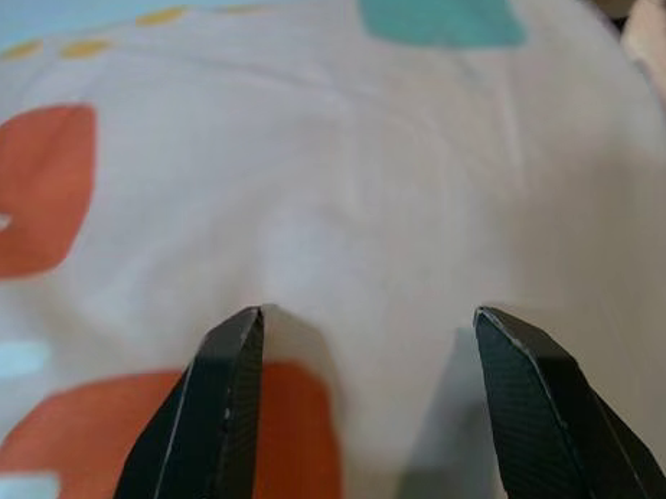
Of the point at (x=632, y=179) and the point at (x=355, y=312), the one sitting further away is the point at (x=632, y=179).
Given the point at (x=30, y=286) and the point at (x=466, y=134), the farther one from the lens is the point at (x=466, y=134).
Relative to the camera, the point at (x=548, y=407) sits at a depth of 8 cm.
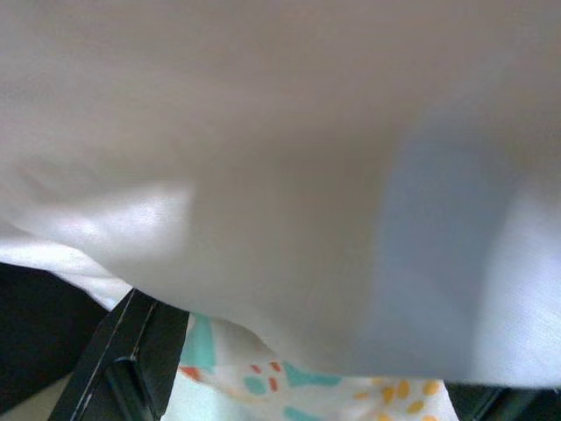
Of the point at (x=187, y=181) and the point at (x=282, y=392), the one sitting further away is the point at (x=282, y=392).
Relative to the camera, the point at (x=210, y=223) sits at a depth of 7 cm.
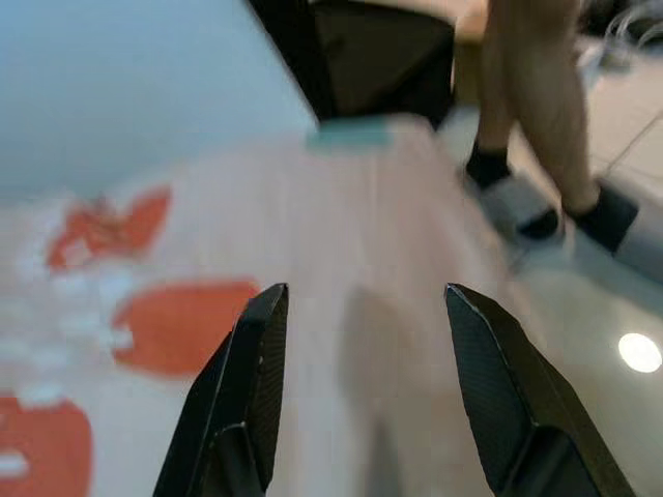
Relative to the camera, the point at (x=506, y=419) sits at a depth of 7 cm.
